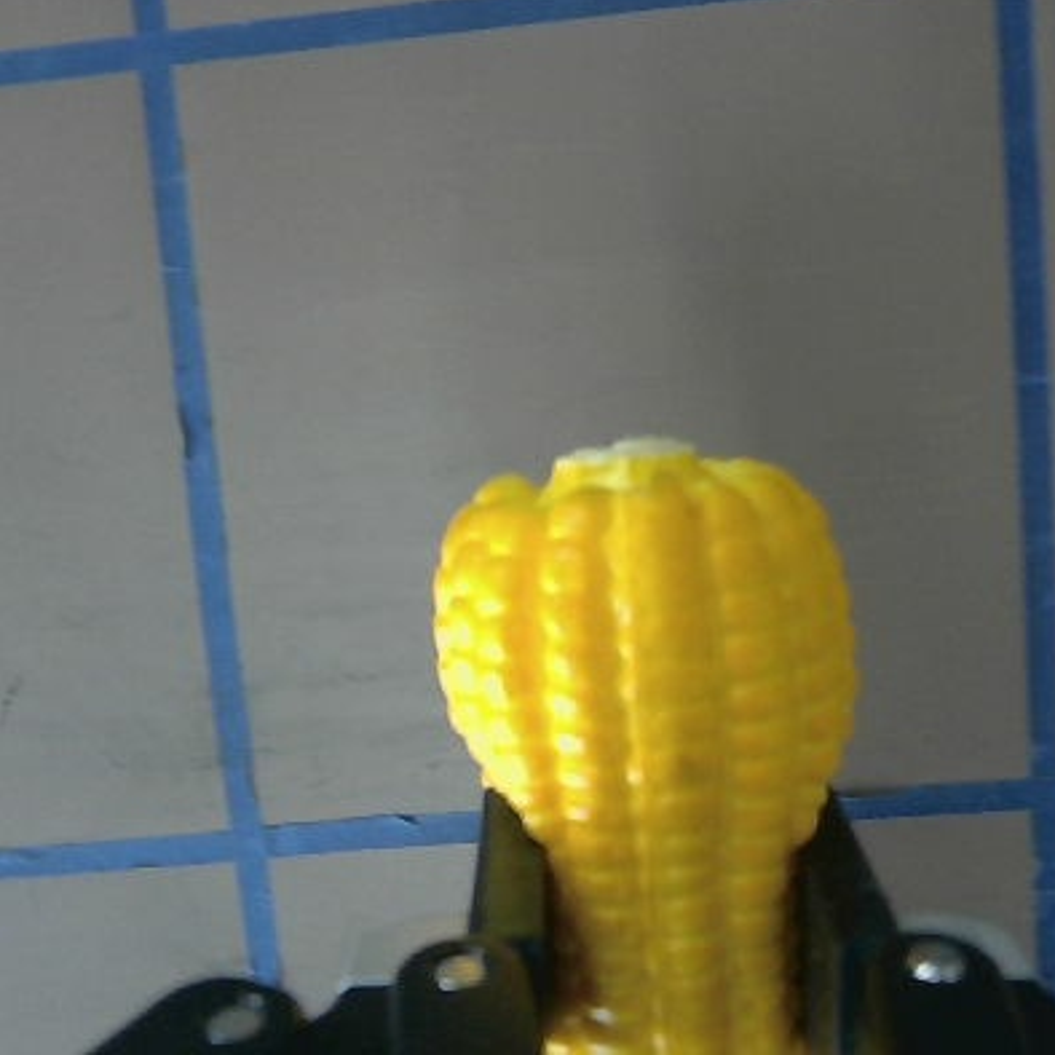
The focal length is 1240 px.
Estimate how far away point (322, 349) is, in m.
0.357
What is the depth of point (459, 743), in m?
0.369
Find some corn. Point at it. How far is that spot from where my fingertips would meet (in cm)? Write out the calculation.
Where the fingertips would meet: at (657, 861), depth ≈ 16.0 cm
Corn: at (646, 611), depth ≈ 14.1 cm
Ahead = object depth − fingertip depth = 14.1 − 16.0 = -1.9 cm
Right of the fingertips ≈ -0.3 cm
Down from the fingertips ≈ -3.6 cm
Distance = √(ahead² + right² + down²) = √((-1.9)² + (-0.3)² + (-3.6)²) = 4.1 cm
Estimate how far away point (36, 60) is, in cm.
35.2
